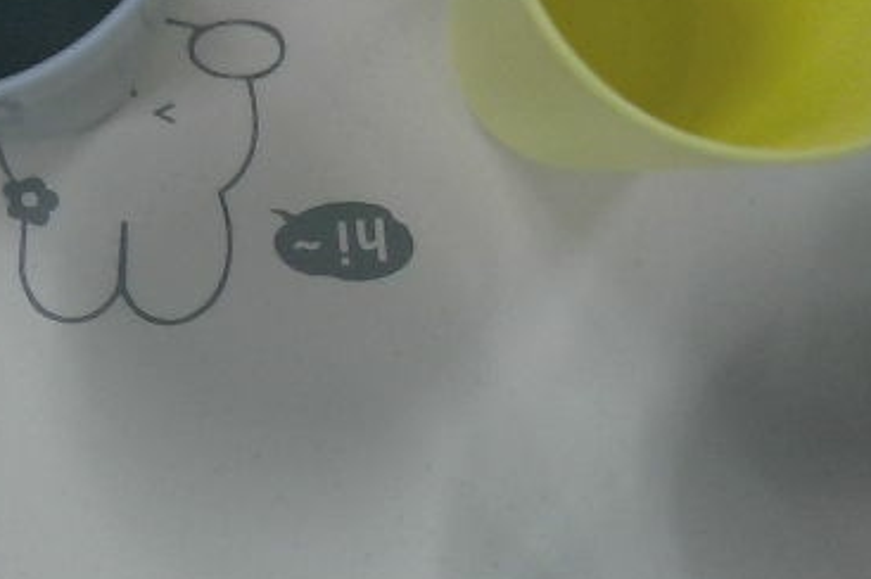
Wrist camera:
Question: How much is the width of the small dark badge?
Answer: 1.5 cm

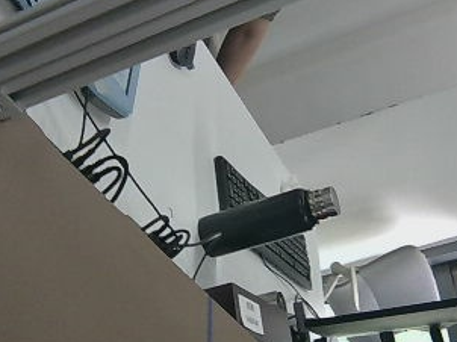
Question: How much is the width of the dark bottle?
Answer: 6.4 cm

